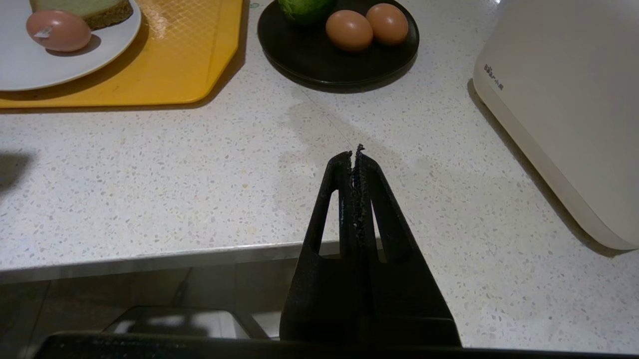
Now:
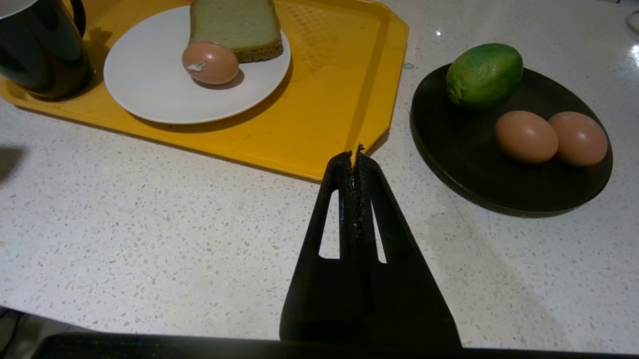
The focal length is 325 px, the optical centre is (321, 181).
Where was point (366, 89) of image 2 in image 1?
[218, 28]
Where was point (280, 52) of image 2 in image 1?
[130, 12]
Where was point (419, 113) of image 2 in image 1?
[268, 37]
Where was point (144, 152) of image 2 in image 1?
[14, 123]
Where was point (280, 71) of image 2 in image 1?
[133, 28]
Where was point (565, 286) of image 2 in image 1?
[399, 129]
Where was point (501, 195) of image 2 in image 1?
[340, 78]
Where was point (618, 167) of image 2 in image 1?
[428, 43]
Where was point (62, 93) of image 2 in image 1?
out of view
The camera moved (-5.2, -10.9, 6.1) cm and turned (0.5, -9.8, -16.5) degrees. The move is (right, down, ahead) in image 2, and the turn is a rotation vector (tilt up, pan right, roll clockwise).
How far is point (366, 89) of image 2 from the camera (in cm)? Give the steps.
Same point in image 1: (218, 28)
Lens distortion: small
Without the rotation = (218, 28) rotated by (-0.5, 9.8, 16.5) degrees = (321, 21)
Shift in y = 21 - 89 = -68 px
Pixels from centre = 21 - 181 = -160 px
Depth = (focal length * move down - pixels from centre * move ahead) / shift = (325 * (-10.9) - (-160) * 6.1) / (-68) = (-3542.5 - (-976)) / (-68) = -2566.5 / (-68) = 37.7 cm
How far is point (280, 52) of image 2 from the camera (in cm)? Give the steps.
Same point in image 1: (130, 12)
Lens distortion: small
Without the rotation = (130, 12) rotated by (-0.5, 9.8, 16.5) degrees = (248, -10)
Shift in y = -10 - 52 = -62 px
Pixels from centre = -10 - 181 = -191 px
Depth = (focal length * move down - pixels from centre * move ahead) / shift = (325 * (-10.9) - (-191) * 6.1) / (-62) = (-3542.5 - (-1165.1)) / (-62) = -2377.4 / (-62) = 38.3 cm
